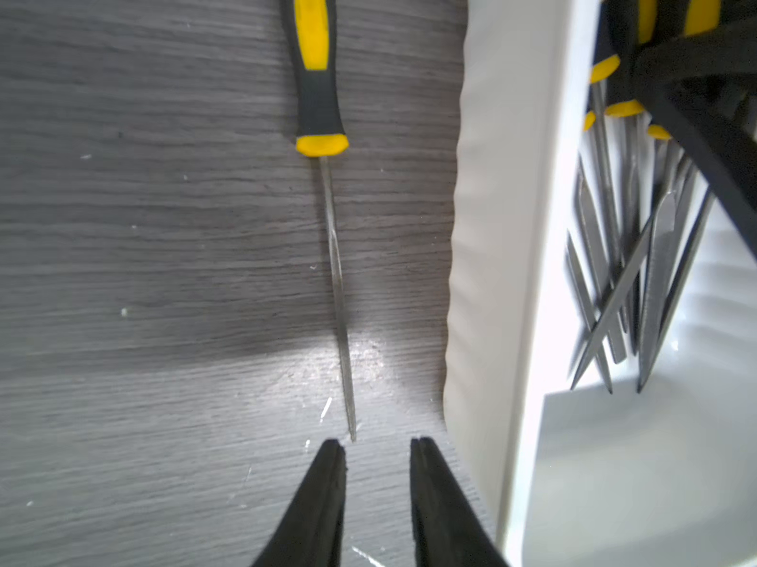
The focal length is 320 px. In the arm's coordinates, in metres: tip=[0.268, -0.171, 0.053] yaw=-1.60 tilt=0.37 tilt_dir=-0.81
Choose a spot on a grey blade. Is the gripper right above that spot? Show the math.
Grey blade: at (576, 274)
Spot straight below the gripper: (346, 385)
Error right in the image ≈ 0.103 m
Error up in the image ≈ 0.040 m
Image right, in the arm's axes = (cos(yaw), sin(yaw)) = (cos(-1.60), sin(-1.60)) = (-0.029, -1.000)
Image up, in the arm's axes = (-sin(yaw), cos(yaw)) = (1.000, -0.029)
Move = error right · image right + error up · image up = 0.103 · (-0.029, -1.000) + 0.040 · (1.000, -0.029) = (0.037, -0.104) m
Target = tip + move = (0.268, -0.171) + (0.037, -0.104) = (0.305, -0.275) m
Distance to move = √(0.037² + (-0.104)²) = 0.110 m
Lined up (within 0.02 m)? 0.110 ≥ 0.02, so no
